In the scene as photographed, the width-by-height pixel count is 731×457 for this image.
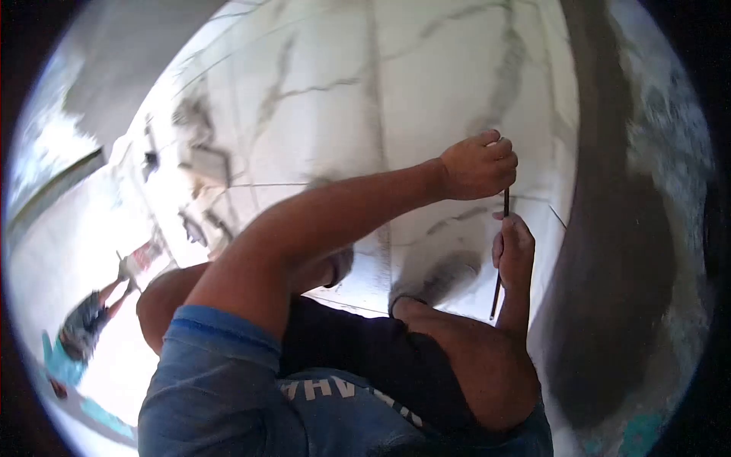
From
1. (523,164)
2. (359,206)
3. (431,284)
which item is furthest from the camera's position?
(431,284)

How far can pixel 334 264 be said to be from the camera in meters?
0.55

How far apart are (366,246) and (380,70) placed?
416mm

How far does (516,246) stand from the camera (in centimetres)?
29.9

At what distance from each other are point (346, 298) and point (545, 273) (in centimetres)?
56.9

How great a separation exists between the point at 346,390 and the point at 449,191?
273 millimetres

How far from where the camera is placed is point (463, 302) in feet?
1.90

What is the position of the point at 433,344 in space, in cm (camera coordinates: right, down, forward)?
(8.8, 14.5, 27.1)

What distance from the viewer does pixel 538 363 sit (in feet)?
1.03

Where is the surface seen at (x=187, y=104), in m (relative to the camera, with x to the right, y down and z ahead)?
(-0.603, -0.436, 0.526)

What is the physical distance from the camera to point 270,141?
511 mm

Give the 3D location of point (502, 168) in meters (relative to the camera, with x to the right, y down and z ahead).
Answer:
(0.179, -0.084, 0.260)

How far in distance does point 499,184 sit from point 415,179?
117 millimetres

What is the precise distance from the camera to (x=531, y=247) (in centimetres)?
29.6

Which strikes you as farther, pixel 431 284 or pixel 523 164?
pixel 431 284

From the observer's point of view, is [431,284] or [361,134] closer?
[361,134]

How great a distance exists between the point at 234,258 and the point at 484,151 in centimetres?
31.1

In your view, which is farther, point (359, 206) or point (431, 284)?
point (431, 284)

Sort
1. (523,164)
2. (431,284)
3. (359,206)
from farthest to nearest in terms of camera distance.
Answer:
(431,284) > (523,164) > (359,206)

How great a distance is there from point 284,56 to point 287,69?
1.47 inches

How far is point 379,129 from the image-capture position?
1.381ft

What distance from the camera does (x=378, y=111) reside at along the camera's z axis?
0.40 m

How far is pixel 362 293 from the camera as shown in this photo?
2.244 ft
